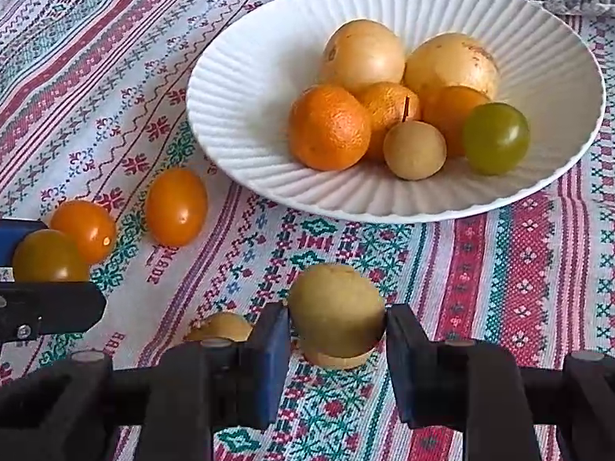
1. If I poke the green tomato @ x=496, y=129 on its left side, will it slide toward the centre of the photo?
No.
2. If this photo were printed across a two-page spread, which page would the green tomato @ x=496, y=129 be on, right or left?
Right.
